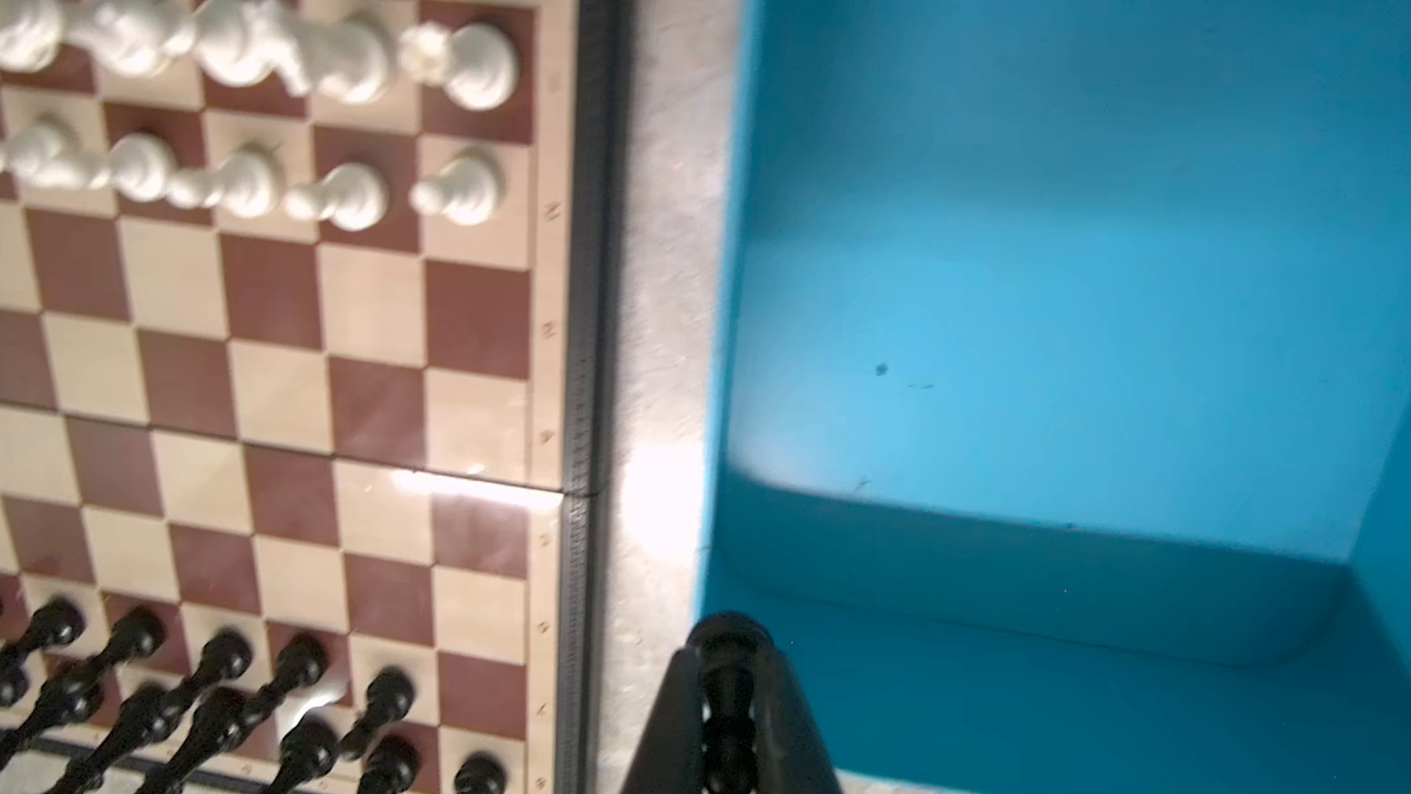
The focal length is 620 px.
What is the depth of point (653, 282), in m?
0.18
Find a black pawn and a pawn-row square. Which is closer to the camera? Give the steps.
Black pawn: pixel (725, 726), depth ≈ 8.9 cm
Pawn-row square: pixel (480, 698), depth ≈ 21.0 cm
Comparison: 8.9 < 21.0
Closer: black pawn
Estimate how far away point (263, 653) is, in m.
0.21
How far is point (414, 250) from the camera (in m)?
0.17
